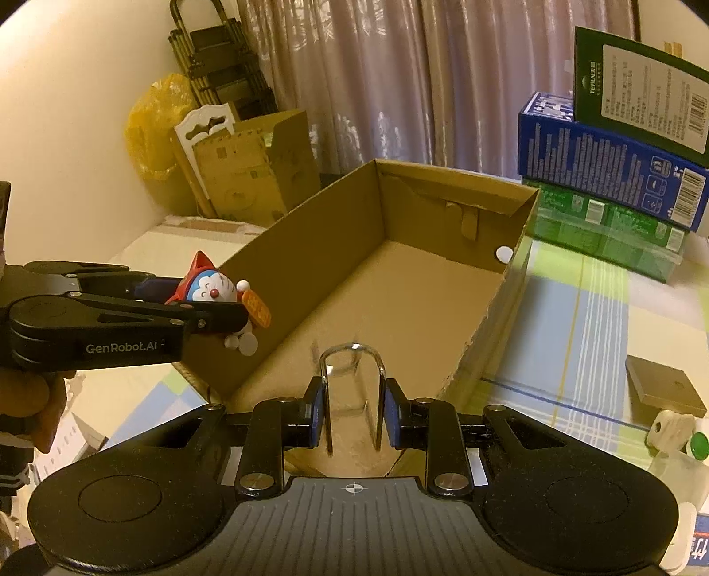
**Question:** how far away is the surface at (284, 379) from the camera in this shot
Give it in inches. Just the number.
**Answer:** 13.2

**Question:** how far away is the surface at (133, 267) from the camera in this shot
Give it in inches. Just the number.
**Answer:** 45.0

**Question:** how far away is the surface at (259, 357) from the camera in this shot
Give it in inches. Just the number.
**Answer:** 13.6

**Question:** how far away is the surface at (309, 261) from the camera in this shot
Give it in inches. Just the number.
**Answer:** 14.4

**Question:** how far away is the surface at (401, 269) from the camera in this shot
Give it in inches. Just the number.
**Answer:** 16.7

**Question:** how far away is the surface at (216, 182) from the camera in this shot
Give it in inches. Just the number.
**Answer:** 45.5

